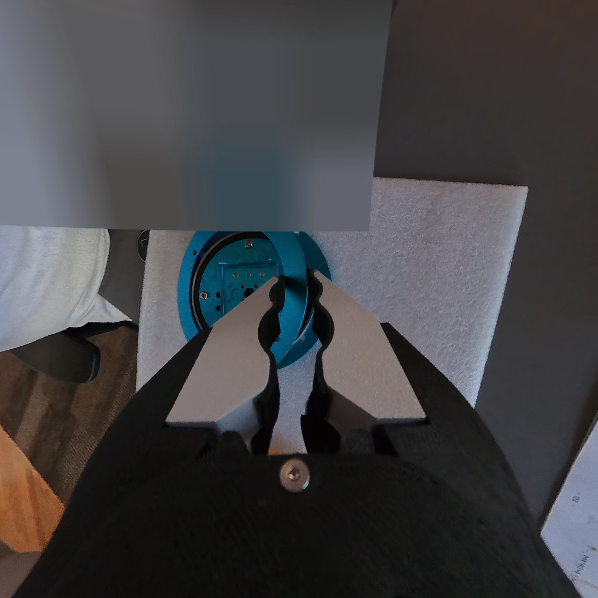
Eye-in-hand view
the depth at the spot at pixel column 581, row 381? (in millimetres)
148mm.
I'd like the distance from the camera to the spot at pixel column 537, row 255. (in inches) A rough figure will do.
6in.
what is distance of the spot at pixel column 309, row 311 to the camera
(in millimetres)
169mm.
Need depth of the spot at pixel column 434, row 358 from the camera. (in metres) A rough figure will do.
0.17m.
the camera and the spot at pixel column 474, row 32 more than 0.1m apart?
Yep.
